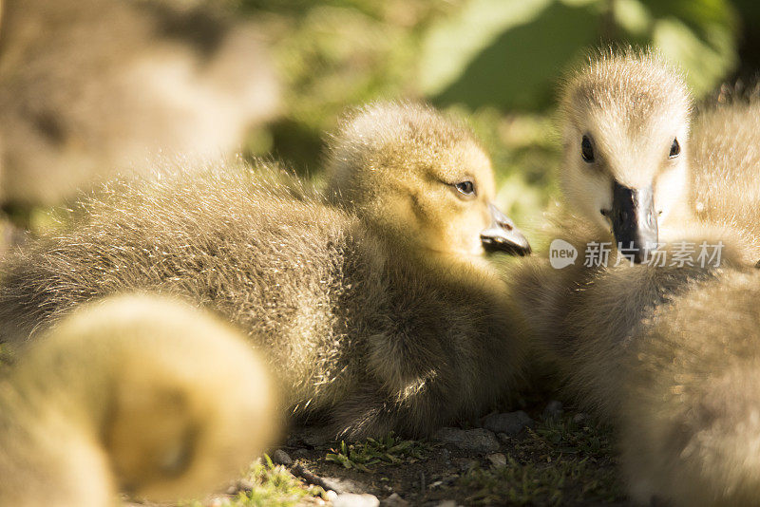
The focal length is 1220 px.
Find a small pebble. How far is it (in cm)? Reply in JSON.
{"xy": [468, 439], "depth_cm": 36.0}
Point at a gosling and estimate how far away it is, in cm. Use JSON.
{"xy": [615, 216], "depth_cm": 34.4}
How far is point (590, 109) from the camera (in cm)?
36.1
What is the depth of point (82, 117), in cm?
47.0
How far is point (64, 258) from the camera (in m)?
0.344
